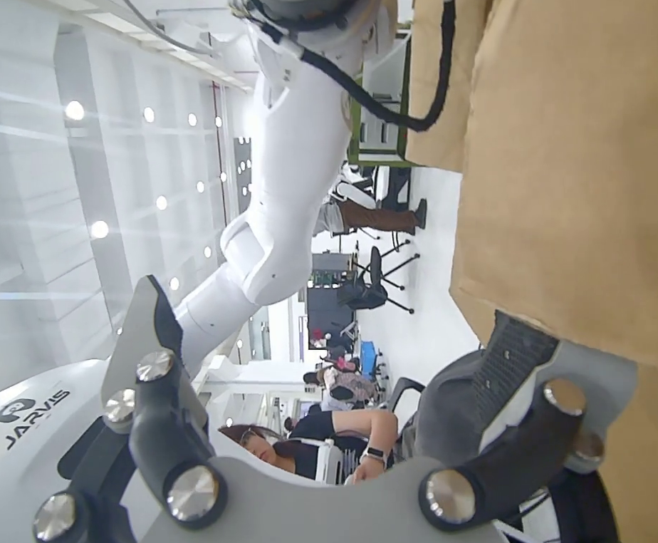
* **camera depth of the point at (117,107) (centimetres):** 474
* **camera depth of the point at (157,390) (centimetres):** 8
* **3D dist the point at (9,314) to the point at (80,228) (centimetres):** 132
